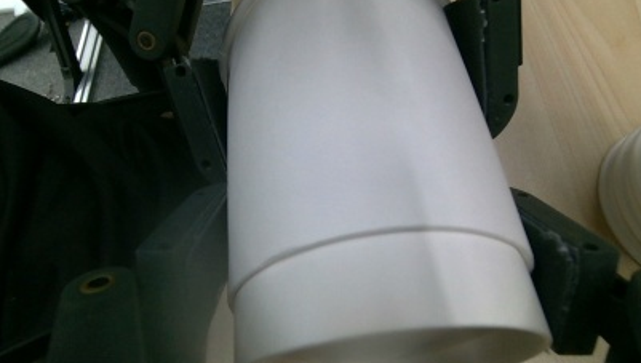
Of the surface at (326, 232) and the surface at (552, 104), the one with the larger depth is the surface at (552, 104).
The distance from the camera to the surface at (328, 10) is 0.077 m.
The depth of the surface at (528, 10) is 0.221 m.
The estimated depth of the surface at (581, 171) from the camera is 0.177 m.
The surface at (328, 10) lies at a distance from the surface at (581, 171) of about 0.170 m.
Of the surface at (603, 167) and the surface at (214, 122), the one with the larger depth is the surface at (603, 167).
